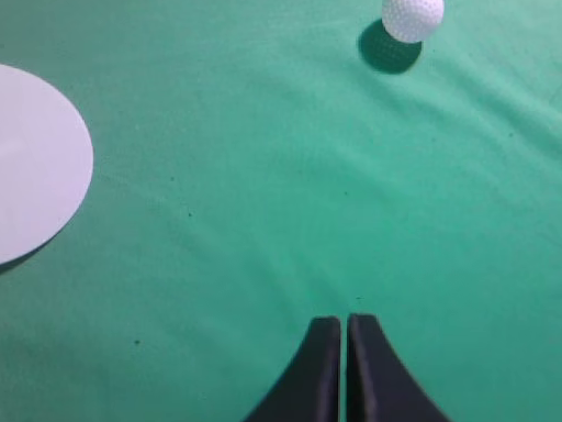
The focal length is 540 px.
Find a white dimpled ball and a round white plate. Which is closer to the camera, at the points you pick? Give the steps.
White dimpled ball: pixel (412, 8), depth ≈ 33.2 cm
Round white plate: pixel (38, 143), depth ≈ 30.1 cm
Depths: 30.1 < 33.2
Answer: round white plate
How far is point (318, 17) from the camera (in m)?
0.37
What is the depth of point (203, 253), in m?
0.30
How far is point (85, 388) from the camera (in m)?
0.27
